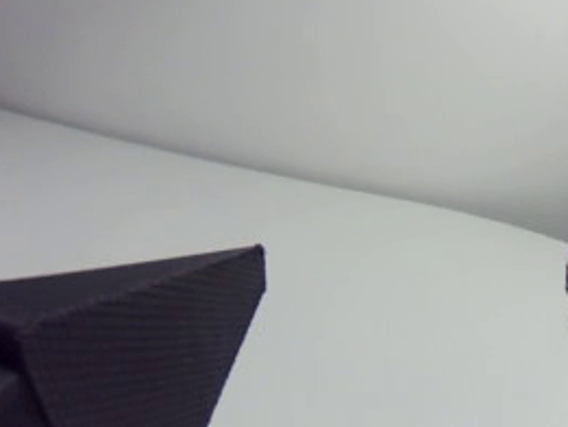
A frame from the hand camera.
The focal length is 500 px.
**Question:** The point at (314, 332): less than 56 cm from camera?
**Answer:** yes

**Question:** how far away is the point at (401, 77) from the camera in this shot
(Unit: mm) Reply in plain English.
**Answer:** In camera coordinates, the point at (401, 77) has a depth of 735 mm.

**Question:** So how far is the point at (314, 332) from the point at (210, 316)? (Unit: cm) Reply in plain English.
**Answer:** The point at (314, 332) and the point at (210, 316) are 34.1 cm apart.

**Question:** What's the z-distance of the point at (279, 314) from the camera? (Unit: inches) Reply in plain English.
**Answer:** In this image, the depth of the point at (279, 314) is roughly 17.4 in.

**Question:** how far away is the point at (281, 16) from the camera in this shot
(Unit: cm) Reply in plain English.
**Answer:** From the lens, the point at (281, 16) is about 73.0 cm away.

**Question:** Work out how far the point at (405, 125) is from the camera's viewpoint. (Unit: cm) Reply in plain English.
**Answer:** Looking through the camera, the point at (405, 125) is about 76.1 cm away.

